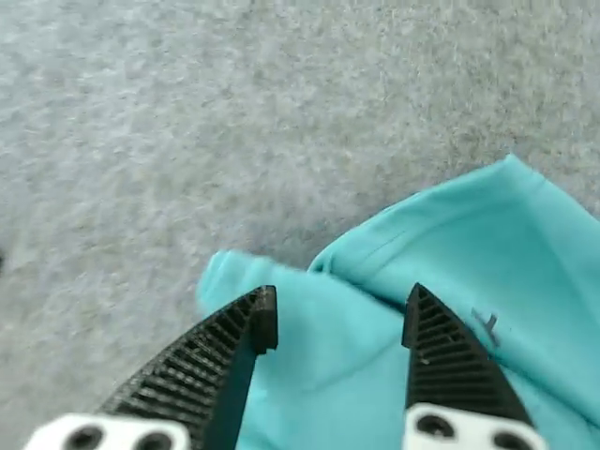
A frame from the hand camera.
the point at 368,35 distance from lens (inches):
8.1
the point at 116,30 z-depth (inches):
7.7
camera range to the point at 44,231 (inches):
7.4
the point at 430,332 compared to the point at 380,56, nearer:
point at 430,332
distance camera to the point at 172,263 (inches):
7.5
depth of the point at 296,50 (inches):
7.9
